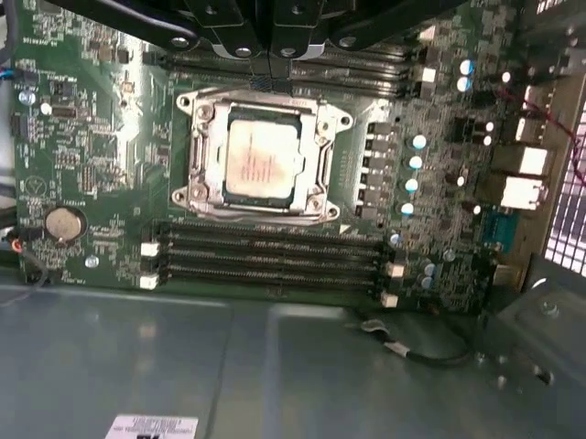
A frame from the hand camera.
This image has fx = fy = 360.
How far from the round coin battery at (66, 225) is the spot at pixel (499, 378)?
Roughly 25.4 cm.
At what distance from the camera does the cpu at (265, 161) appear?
Its depth is about 21.2 cm.
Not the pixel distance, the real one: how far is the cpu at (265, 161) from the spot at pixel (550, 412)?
That's roughly 18.1 cm.
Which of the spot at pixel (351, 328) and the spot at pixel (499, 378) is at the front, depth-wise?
Going with the spot at pixel (499, 378).
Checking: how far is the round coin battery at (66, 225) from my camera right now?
The camera is 21.4 cm from the round coin battery at (66, 225).
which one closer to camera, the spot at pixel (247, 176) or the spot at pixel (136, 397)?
The spot at pixel (136, 397) is closer to the camera.
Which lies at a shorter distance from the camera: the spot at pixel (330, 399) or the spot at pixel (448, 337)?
I'd say the spot at pixel (330, 399).
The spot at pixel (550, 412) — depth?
I'd say 15.3 cm.
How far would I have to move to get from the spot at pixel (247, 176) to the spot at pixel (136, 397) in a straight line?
~12.4 cm
